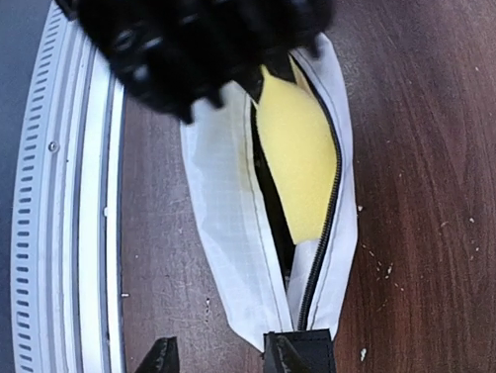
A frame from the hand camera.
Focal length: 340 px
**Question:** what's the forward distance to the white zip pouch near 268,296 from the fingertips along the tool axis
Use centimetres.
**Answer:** 4.5 cm

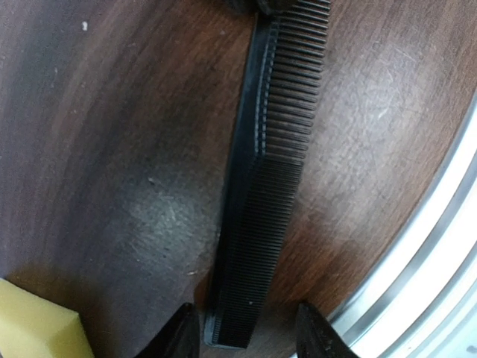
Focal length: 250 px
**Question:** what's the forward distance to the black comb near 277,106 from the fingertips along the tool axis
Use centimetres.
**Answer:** 1.8 cm

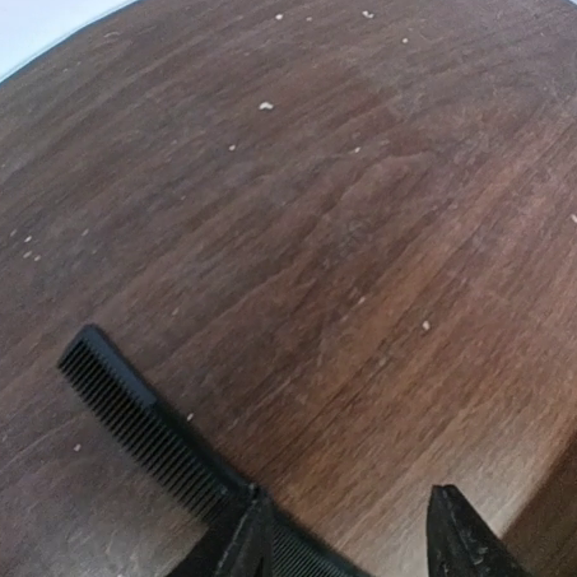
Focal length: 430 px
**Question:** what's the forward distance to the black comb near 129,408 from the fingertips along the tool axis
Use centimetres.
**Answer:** 4.9 cm

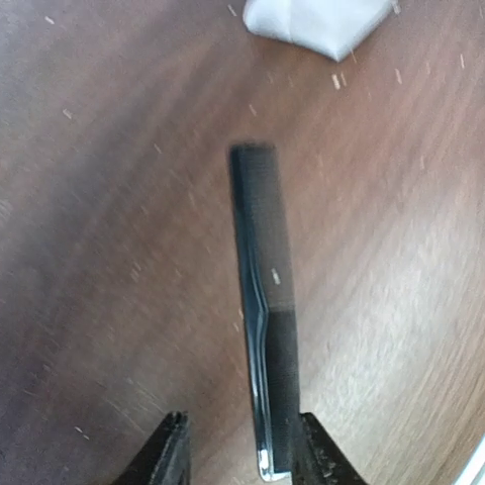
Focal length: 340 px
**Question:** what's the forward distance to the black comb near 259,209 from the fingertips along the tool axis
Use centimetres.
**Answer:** 9.9 cm

